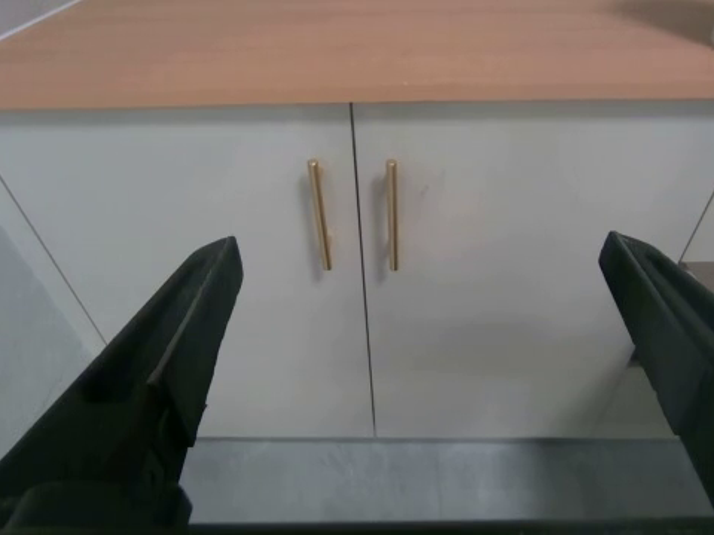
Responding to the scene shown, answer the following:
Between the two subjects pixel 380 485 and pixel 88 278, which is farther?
pixel 380 485

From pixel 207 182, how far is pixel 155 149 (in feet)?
0.203

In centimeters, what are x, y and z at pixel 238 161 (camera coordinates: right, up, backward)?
(-12.8, 11.5, -54.1)

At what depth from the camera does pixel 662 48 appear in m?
0.536

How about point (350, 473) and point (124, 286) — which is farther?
point (350, 473)

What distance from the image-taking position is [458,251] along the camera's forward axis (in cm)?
61.3

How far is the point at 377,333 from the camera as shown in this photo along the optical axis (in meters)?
0.733

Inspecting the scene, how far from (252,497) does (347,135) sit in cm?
81.2

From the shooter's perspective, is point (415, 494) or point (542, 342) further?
point (415, 494)

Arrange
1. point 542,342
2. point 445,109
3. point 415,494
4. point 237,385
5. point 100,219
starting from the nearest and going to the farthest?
point 445,109 → point 100,219 → point 542,342 → point 237,385 → point 415,494

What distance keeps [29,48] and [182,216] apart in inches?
11.08

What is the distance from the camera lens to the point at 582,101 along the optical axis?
46.8 centimetres

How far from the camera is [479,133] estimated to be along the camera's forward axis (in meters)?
0.500

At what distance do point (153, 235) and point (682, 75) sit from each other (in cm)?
61.6

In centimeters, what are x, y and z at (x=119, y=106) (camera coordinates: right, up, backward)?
(-23.5, 16.0, -49.9)

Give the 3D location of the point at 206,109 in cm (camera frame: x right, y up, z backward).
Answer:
(-15.1, 15.9, -50.2)

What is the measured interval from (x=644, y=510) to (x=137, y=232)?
1.011m

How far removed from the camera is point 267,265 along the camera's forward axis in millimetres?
646

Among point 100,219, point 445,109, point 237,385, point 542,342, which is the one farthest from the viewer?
point 237,385

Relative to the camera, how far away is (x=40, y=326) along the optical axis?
0.703m

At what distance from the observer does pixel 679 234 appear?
575 mm

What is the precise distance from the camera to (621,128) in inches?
19.15

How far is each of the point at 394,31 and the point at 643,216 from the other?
380mm
